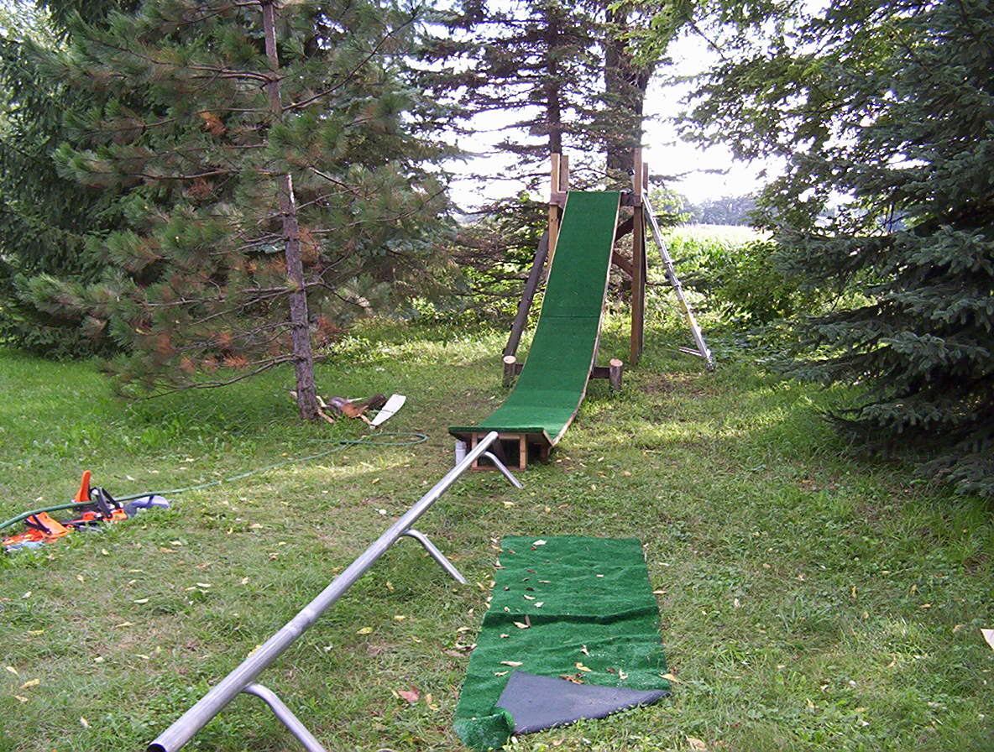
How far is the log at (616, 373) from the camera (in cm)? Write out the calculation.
Opposite edges: (616, 358), (615, 391)
Real size ~ 30.7 cm
Size in the image = sqrt((616 - 615)**2 + (391 - 358)**2) = 33 px
Focal length ~ 1120 px
Distance = focal length * real size / size in the image = 1120 * 30.7 / 33 = 1041.9 cm
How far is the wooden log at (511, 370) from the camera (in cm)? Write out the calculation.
Opposite edges: (510, 355), (509, 388)
Real size ~ 31.0 cm
Size in the image = sqrt((510 - 509)**2 + (388 - 355)**2) = 33 px
Distance = focal length * real size / size in the image = 1120 * 31.0 / 33 = 1052.1 cm
